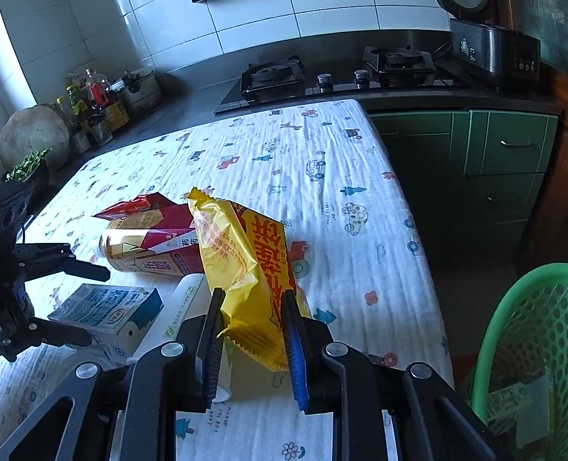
pixel (x=173, y=52) or pixel (x=434, y=192) farther away: pixel (x=173, y=52)
pixel (x=401, y=214) or pixel (x=250, y=359) farther away: pixel (x=401, y=214)
pixel (x=370, y=168) or pixel (x=167, y=268) farther away: pixel (x=370, y=168)
pixel (x=113, y=50) z-depth: 92.7 centimeters
